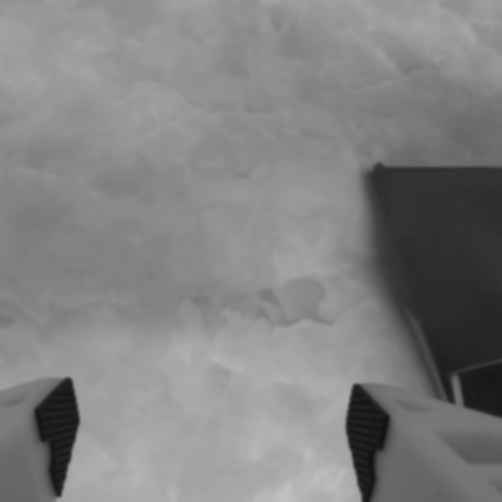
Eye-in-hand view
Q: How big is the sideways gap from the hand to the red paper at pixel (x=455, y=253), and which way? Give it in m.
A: right by 0.151 meters
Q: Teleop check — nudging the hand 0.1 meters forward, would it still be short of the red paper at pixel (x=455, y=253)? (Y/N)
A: Y
